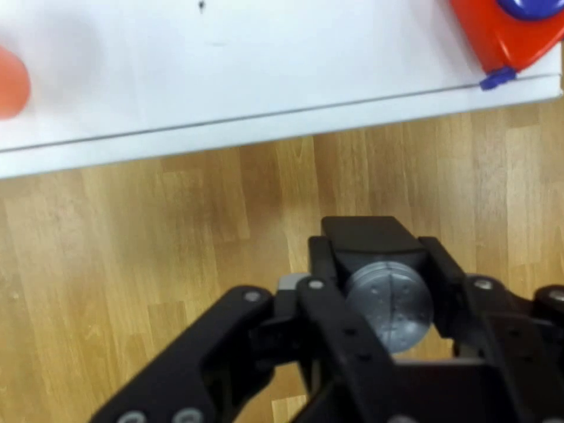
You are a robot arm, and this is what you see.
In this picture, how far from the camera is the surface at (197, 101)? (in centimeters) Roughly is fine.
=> 19 centimeters
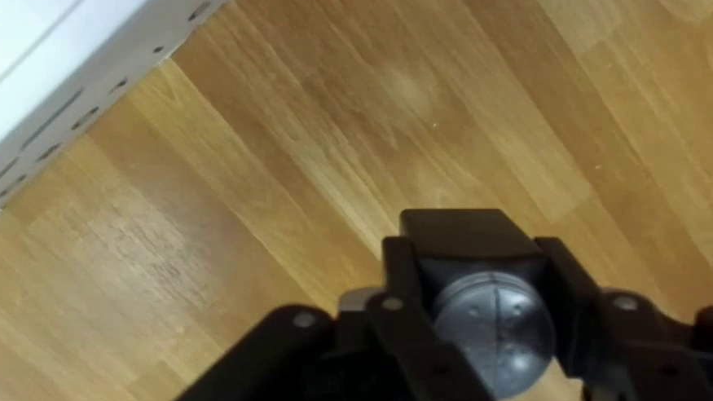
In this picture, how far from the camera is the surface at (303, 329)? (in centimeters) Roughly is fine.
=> 12 centimeters
